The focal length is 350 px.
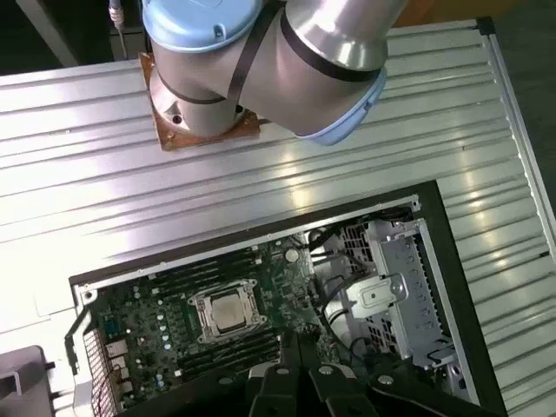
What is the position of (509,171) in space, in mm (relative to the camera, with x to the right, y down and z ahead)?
(298, -53, 437)

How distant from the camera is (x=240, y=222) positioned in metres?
0.354

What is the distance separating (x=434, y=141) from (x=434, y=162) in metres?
0.028

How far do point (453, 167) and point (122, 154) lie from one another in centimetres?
38.0

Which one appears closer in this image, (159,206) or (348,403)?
(348,403)

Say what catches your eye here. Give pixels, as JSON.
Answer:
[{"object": "cpu", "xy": [228, 313]}]

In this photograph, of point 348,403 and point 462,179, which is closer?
point 348,403

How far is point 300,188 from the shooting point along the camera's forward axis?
0.375 meters

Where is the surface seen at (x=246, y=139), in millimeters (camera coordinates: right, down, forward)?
(-33, -79, 371)

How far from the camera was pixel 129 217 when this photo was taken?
1.093 feet

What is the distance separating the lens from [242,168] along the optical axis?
36.5 centimetres

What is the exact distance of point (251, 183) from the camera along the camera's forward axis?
36.5cm

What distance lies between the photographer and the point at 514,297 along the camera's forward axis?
41.5cm

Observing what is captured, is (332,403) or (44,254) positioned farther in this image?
(44,254)

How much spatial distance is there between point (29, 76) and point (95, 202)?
14.3cm

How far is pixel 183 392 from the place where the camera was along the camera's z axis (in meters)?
0.090

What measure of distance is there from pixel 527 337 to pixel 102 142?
529mm

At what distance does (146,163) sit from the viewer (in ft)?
1.131
